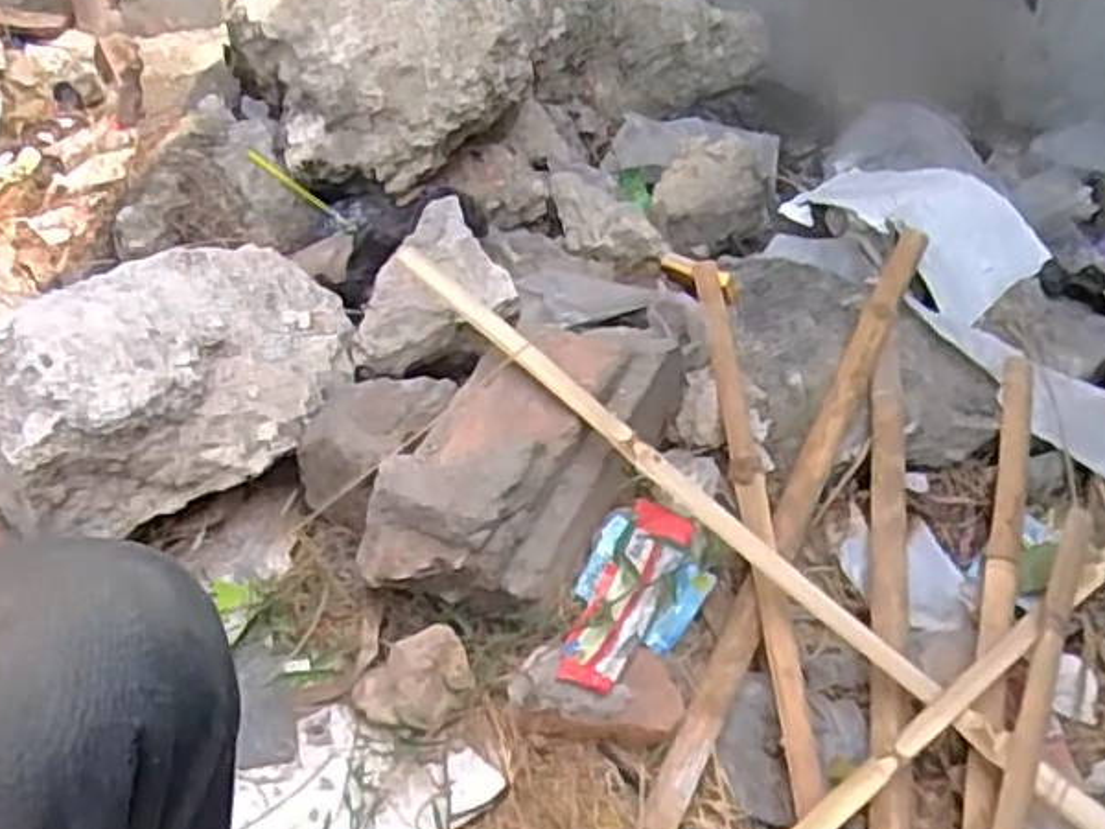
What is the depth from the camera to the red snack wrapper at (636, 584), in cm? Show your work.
Edge pixels: (676, 511), (596, 694)
Physical span parallel to the image plane ~ 17.6 cm
Apparent span = sqrt((676 - 596)**2 + (694 - 511)**2) = 200 px
Focal length ~ 1050 px
Depth = focal length * physical span / apparent span = 1050 * 17.6 / 200 = 92.4 cm
